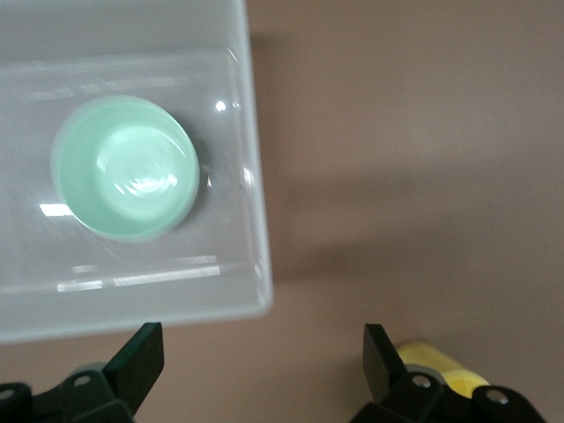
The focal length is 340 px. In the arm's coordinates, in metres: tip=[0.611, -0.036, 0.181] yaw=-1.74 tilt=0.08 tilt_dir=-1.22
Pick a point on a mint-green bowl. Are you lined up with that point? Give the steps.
Mint-green bowl: at (126, 167)
Where the gripper would land: (262, 293)
Gap right in the image: about -0.130 m
Gap up in the image: about 0.104 m
Image right, in the arm's axes = (cos(yaw), sin(yaw)) = (cos(-1.74), sin(-1.74)) = (-0.168, -0.986)
Image up, in the arm's axes = (-sin(yaw), cos(yaw)) = (0.986, -0.168)
Move = gap right * image right + gap up * image up = -0.130 * (-0.168, -0.986) + 0.104 * (0.986, -0.168) = (0.124, 0.111) m
New position = tip + move = (0.611, -0.036) + (0.124, 0.111) = (0.735, 0.075) m
Length of the move = sqrt(0.124^2 + 0.111^2) = 0.166 m
Lined up (within 0.02 m)? 0.166 >= 0.02, so no
